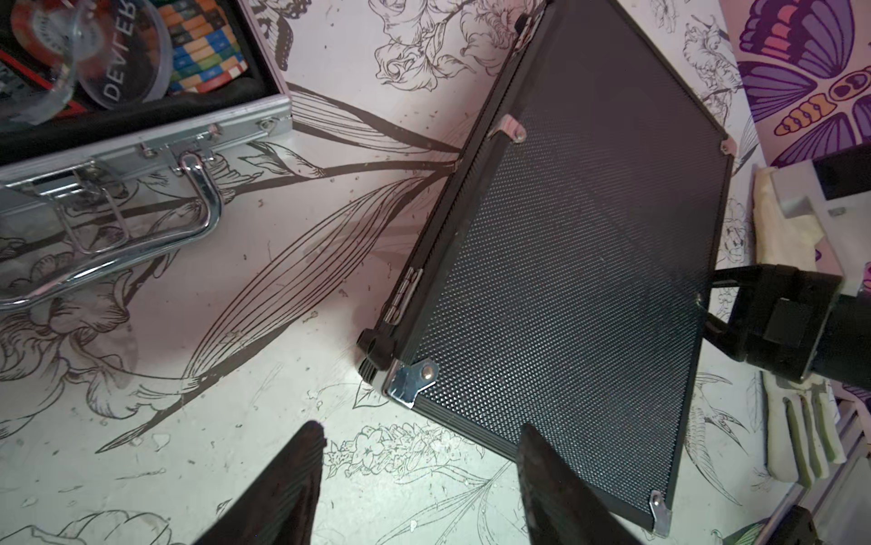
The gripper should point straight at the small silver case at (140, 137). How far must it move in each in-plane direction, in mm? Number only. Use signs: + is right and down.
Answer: [-120, -75]
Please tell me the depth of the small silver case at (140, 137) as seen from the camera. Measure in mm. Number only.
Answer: 131
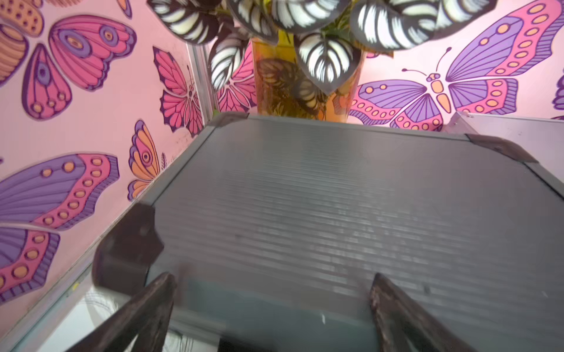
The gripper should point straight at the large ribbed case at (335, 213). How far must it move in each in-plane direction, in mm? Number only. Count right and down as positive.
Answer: [45, 0]
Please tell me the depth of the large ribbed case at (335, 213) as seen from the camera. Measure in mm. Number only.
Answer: 140
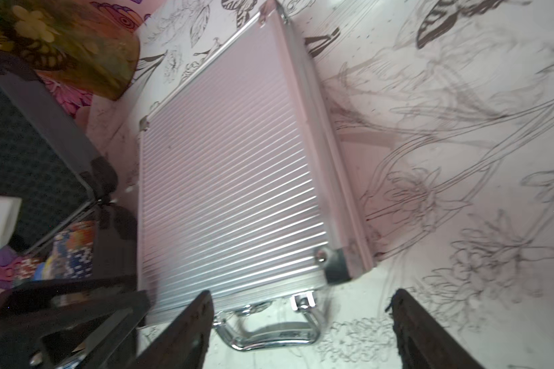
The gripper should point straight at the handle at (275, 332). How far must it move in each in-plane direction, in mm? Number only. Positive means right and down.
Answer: [-24, 115]
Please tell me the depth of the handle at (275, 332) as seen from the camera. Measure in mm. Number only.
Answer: 197
